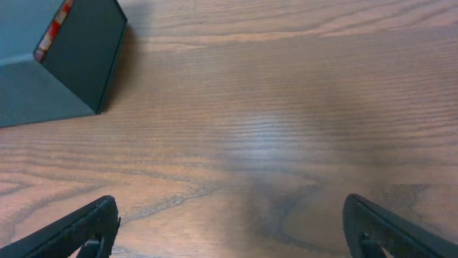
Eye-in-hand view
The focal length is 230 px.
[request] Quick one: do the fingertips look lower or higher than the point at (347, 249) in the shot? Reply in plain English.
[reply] The fingertips are higher in the shot.
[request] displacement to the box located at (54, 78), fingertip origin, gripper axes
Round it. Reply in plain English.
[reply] 16 cm left, 3 cm up and 14 cm forward in the gripper frame.
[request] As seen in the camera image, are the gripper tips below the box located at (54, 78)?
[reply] Yes.
